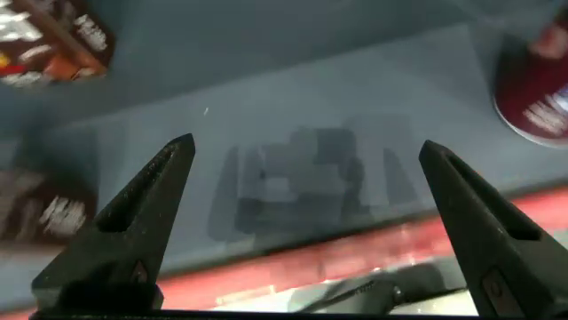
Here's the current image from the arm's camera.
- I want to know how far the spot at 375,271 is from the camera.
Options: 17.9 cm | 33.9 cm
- 17.9 cm
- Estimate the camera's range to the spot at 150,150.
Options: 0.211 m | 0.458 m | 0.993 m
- 0.211 m
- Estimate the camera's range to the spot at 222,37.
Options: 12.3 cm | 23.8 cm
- 23.8 cm
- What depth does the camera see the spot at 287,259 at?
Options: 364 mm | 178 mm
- 178 mm
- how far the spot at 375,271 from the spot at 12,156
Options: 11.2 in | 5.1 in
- 11.2 in
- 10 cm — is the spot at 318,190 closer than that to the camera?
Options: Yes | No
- No
